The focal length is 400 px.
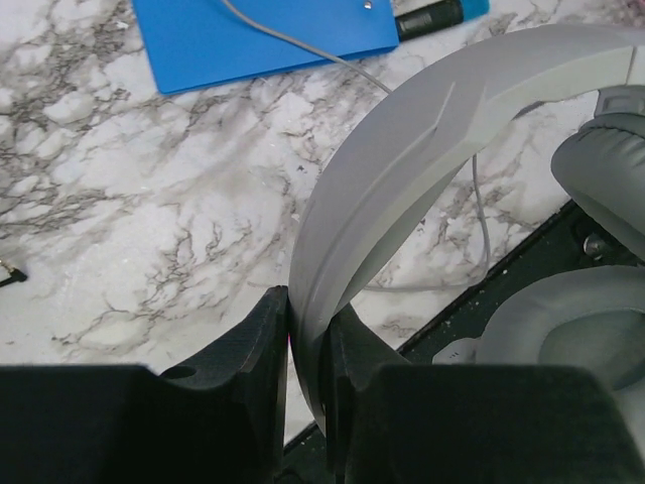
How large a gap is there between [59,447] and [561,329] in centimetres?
20.5

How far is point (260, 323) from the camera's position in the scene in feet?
0.338

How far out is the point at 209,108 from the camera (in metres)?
0.359

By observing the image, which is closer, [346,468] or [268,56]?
[346,468]

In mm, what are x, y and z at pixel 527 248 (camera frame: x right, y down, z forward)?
(229, 2, 447)

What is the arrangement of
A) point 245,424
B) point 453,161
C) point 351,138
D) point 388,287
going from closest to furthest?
point 245,424
point 453,161
point 351,138
point 388,287

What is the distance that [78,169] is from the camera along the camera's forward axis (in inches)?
13.28

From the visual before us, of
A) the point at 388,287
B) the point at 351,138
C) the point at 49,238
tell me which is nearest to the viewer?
the point at 351,138

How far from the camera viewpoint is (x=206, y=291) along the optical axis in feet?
1.212

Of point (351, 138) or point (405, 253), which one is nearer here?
point (351, 138)

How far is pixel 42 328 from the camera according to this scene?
13.35 inches

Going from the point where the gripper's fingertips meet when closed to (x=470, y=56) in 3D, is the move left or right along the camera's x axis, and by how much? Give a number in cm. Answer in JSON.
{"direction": "right", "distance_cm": 4.4}

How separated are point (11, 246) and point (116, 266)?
0.083 m

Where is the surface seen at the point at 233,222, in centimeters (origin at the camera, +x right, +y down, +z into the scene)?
(-8.7, -2.3, 37.1)

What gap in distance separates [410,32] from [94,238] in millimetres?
354

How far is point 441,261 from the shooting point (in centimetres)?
42.4

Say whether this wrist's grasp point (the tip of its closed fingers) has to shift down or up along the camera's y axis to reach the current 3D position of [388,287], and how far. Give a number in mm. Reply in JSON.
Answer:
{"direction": "down", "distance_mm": 24}

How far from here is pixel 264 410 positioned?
0.079 metres

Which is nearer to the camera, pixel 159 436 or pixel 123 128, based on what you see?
pixel 159 436

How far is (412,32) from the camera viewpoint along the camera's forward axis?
386mm

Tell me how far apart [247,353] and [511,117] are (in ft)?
0.261

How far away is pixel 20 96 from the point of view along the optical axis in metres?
0.324

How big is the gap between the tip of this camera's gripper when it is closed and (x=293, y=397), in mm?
282

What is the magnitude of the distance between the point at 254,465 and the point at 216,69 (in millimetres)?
352

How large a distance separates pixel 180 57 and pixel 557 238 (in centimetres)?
43.9

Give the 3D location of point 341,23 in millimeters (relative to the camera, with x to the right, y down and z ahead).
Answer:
(14, -207, 363)

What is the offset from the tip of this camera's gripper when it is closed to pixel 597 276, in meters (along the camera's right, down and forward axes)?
(0.138, -0.004, 0.040)
